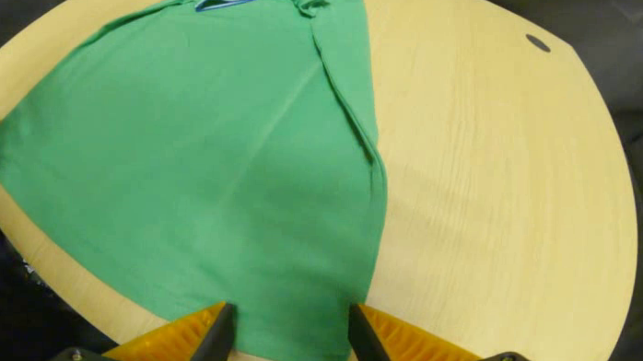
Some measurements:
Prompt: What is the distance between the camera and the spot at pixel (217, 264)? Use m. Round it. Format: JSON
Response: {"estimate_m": 0.15}

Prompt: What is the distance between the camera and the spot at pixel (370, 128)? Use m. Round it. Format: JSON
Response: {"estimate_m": 0.21}

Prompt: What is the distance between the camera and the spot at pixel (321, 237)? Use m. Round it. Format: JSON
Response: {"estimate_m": 0.16}

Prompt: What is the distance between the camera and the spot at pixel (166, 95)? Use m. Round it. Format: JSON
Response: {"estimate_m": 0.21}

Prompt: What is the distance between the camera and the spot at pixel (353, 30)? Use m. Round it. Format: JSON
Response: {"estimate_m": 0.28}

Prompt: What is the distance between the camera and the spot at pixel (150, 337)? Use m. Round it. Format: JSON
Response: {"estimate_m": 0.09}

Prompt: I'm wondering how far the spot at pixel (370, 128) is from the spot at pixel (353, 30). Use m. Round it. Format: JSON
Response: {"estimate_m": 0.15}

